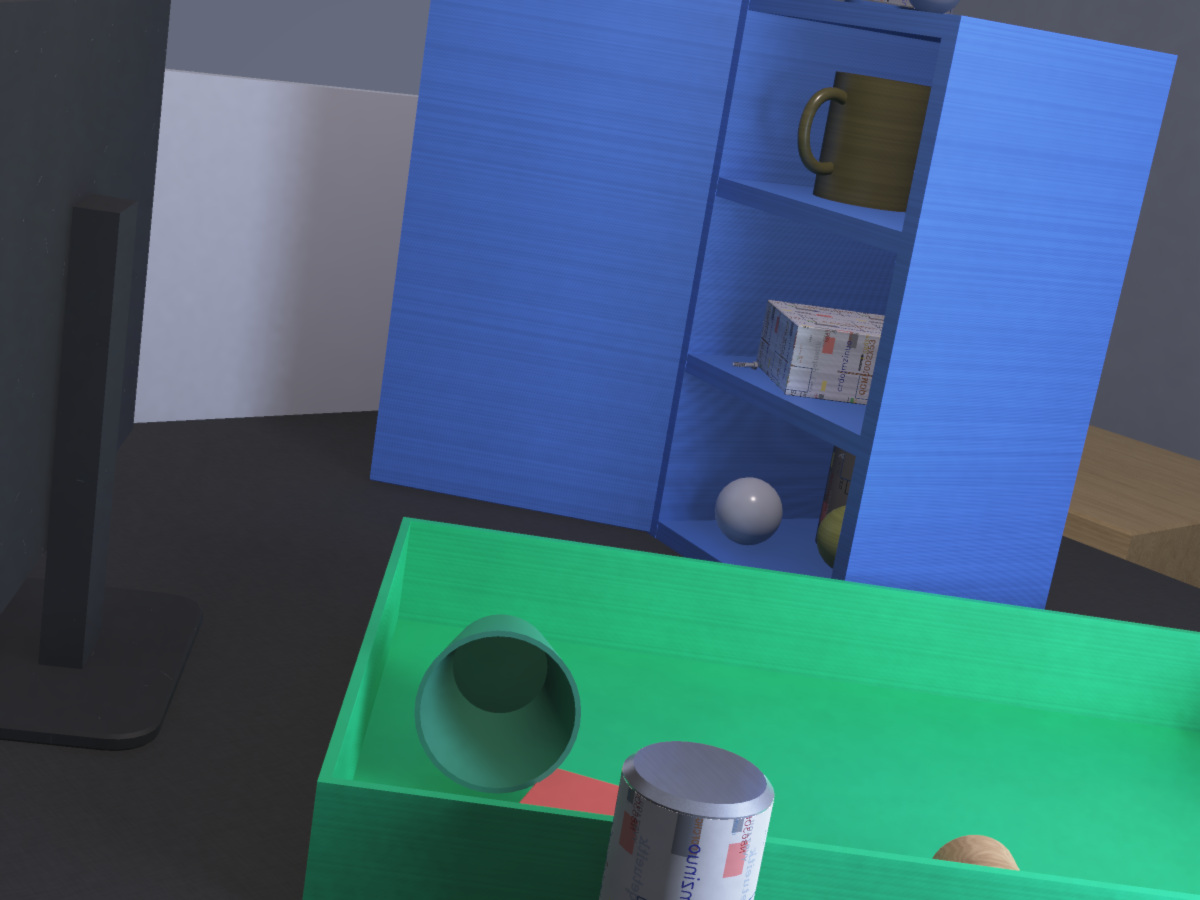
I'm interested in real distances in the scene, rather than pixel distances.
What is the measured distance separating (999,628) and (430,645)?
394 millimetres

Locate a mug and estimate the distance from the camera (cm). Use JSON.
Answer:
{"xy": [866, 140], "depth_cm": 128.1}

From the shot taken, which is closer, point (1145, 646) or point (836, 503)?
point (1145, 646)

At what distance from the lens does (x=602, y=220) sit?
4.514 ft

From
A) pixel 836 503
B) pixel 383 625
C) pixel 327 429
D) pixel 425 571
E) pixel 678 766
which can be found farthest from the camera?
pixel 327 429

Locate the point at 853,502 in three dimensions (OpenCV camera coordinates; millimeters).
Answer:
(183, 38, 1199)

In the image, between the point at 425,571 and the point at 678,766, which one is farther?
the point at 425,571

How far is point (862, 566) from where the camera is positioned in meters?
1.21

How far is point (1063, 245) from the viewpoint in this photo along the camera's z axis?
3.980 feet

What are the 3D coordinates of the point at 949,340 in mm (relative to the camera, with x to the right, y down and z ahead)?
(250, -78, 1187)

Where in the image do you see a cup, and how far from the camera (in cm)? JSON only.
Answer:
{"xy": [498, 707], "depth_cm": 99.1}

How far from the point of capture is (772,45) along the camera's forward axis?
1.34 m

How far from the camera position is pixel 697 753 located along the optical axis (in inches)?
28.71

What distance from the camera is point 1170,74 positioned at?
1214 millimetres

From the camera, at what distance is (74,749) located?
2.953ft

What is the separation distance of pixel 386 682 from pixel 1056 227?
0.58 metres

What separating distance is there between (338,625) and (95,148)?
359 millimetres

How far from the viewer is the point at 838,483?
54.81 inches

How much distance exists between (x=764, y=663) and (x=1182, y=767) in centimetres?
28.7
